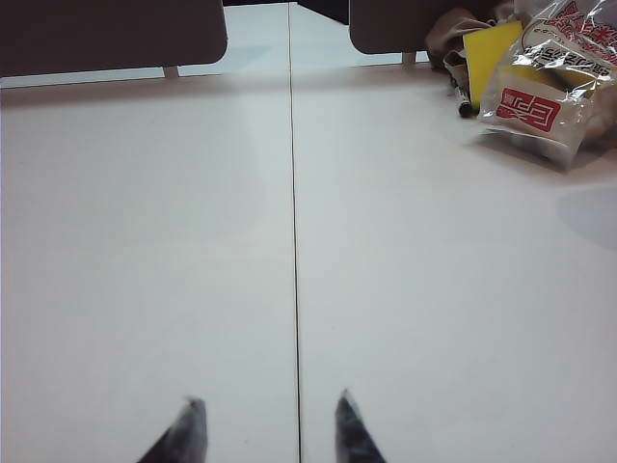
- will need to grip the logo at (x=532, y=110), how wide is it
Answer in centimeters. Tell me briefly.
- The width across the logo at (x=532, y=110) works out to 2.5 centimeters.
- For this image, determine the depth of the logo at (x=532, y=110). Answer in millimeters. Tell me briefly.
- Seen from the camera, the logo at (x=532, y=110) lies at a depth of 422 millimeters.
